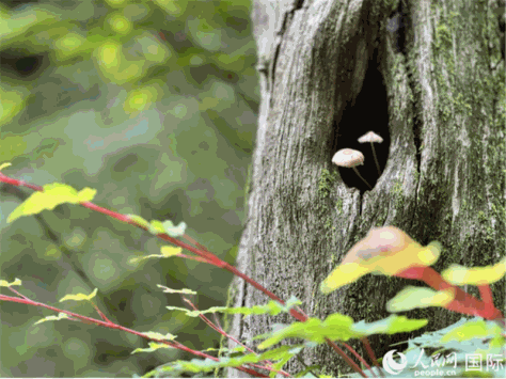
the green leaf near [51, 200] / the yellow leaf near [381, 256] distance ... 15.9 centimeters
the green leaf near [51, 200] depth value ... 22.6 centimeters
